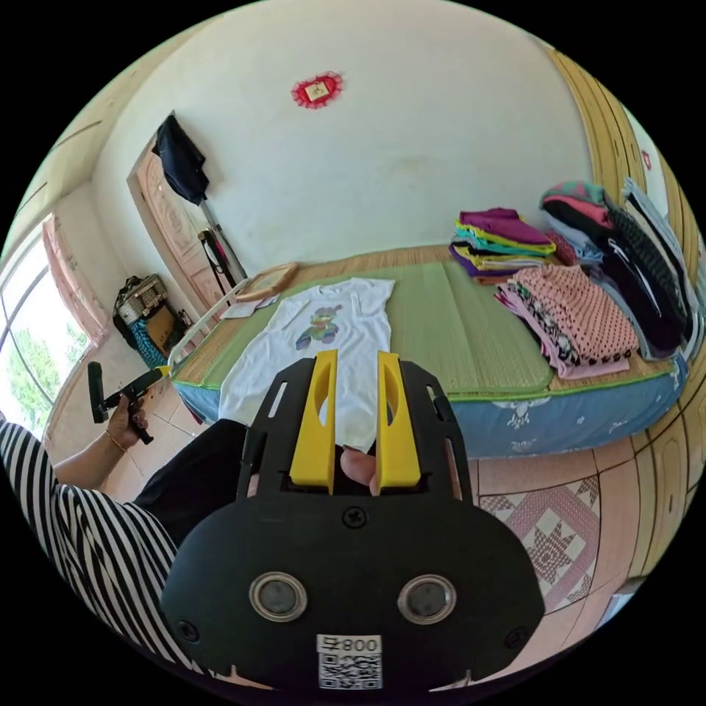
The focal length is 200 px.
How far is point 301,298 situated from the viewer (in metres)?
1.17

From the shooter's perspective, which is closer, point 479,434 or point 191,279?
point 479,434

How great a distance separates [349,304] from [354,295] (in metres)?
0.08

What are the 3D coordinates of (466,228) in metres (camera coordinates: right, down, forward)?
(0.536, -0.632, 0.792)

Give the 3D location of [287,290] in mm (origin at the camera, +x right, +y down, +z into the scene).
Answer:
(-482, -484, 1349)

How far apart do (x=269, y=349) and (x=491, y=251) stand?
1.07 meters

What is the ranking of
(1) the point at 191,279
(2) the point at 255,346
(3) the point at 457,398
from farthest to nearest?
(1) the point at 191,279, (2) the point at 255,346, (3) the point at 457,398

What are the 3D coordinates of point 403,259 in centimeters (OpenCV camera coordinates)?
(30.1, -63.3, 119.6)

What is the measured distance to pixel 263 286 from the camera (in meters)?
1.37

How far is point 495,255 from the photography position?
68.0 centimetres

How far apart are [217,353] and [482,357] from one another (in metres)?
1.27

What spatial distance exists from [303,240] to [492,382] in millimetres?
1536

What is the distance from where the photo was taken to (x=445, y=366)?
0.58m

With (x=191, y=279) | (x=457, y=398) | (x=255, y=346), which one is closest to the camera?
(x=457, y=398)

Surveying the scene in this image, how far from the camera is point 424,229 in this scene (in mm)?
1170

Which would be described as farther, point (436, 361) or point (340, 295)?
point (340, 295)

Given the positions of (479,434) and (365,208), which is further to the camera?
(365,208)

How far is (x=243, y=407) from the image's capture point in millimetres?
658

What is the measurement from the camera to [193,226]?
1.35 metres

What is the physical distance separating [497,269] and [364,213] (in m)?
0.93

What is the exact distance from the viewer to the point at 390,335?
73.4 cm

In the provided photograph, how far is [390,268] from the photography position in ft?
3.75

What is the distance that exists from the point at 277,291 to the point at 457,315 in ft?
3.82
